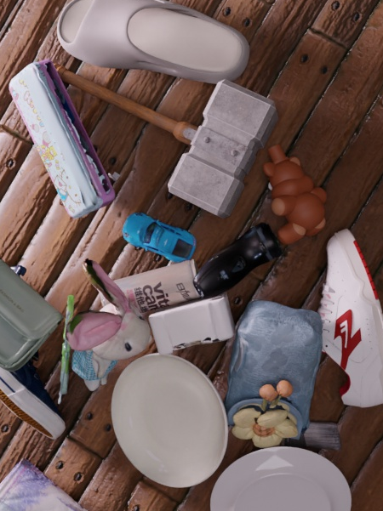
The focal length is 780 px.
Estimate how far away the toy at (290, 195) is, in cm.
105.0
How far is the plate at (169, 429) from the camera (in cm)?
105.7
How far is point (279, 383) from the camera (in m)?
0.954
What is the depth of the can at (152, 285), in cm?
106.8
